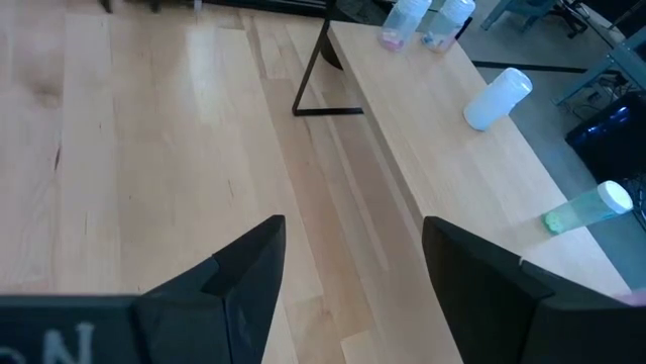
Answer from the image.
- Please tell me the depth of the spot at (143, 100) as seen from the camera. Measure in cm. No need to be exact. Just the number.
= 40
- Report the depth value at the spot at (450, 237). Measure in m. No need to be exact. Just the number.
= 0.09
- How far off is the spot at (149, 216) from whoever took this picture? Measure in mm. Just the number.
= 330
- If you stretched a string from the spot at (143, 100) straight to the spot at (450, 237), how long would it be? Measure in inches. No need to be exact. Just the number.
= 16
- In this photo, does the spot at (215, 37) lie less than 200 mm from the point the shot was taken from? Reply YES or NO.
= NO
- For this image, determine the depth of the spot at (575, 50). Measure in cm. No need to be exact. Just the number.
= 389
